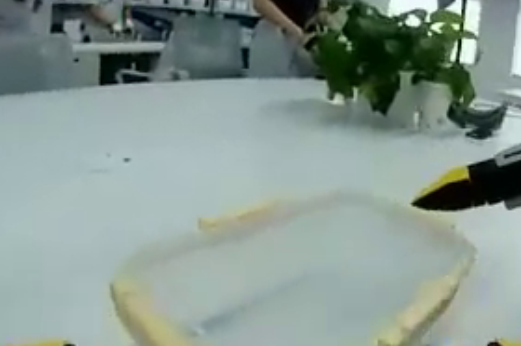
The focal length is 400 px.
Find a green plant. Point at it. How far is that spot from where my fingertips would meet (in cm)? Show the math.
Where the fingertips would meet: at (294, 316), depth ≈ 12.4 cm
Green plant: at (367, 47), depth ≈ 77.4 cm
Ahead = object depth - fingertip depth = 77.4 - 12.4 = 65.0 cm
Right of the fingertips ≈ 13.6 cm
Down from the fingertips ≈ -28.9 cm
Distance = sqrt(ahead^2 + right^2 + down^2) = sqrt(65.0^2 + 13.6^2 + (-28.9)^2) = 72.4 cm
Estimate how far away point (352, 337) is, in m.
0.219
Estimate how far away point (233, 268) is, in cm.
27.7
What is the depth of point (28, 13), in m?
1.590
